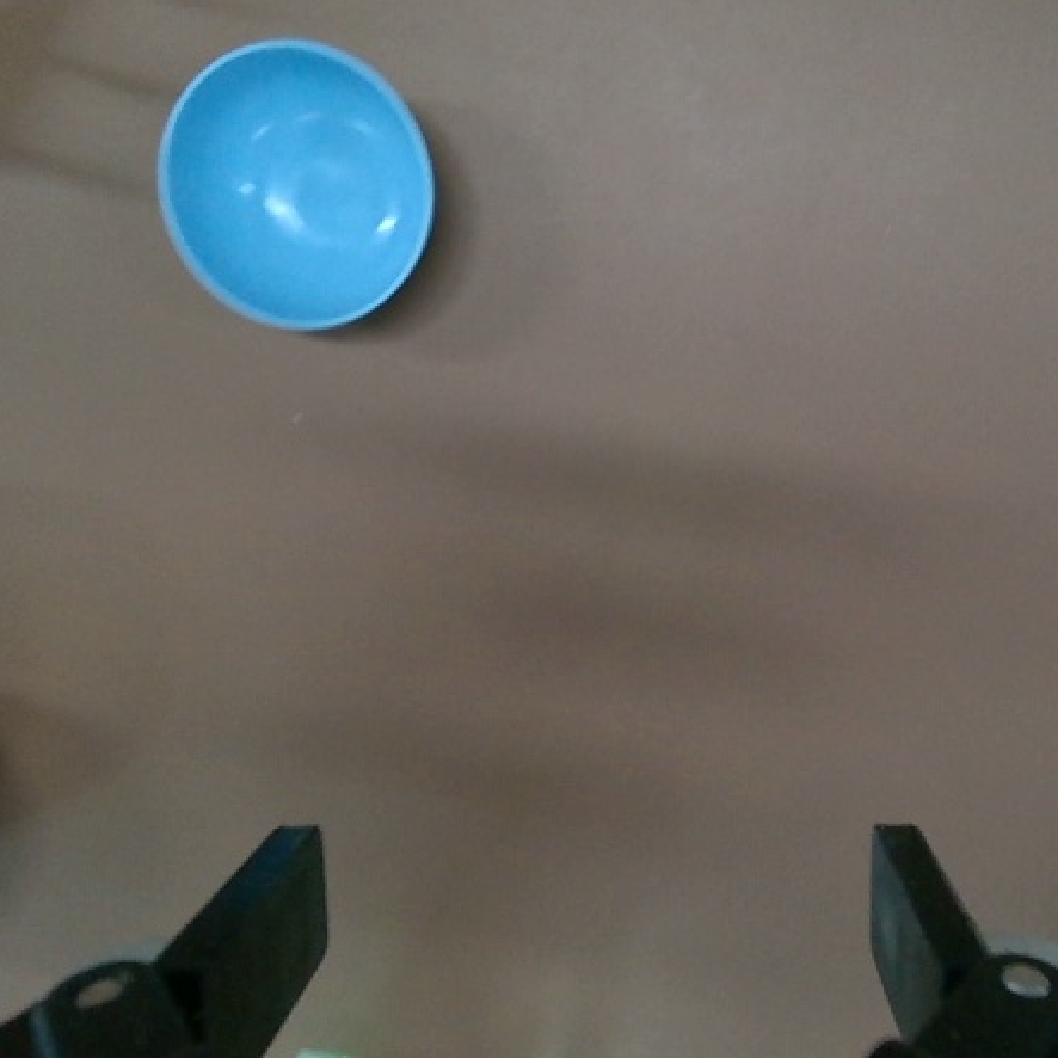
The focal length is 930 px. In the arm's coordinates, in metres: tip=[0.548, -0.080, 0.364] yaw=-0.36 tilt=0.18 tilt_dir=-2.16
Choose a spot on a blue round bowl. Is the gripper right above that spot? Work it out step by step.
Blue round bowl: at (294, 161)
Going straight down, the gripper lands at: (667, 437)
Error right in the image ≈ -0.195 m
Error up in the image ≈ 0.151 m
Image right, in the arm's axes = (cos(yaw), sin(yaw)) = (cos(-0.36), sin(-0.36)) = (0.936, -0.352)
Image up, in the arm's axes = (-sin(yaw), cos(yaw)) = (0.352, 0.936)
Move = error right × image right + error up × image up = -0.195 × (0.936, -0.352) + 0.151 × (0.352, 0.936) = (-0.129, 0.210) m
New position = tip + move = (0.548, -0.080) + (-0.129, 0.210) = (0.419, 0.130) m
Length of the move = √((-0.129)² + 0.210²) = 0.246 m
Lined up (within 0.02 m)? 0.246 ≥ 0.02, so no
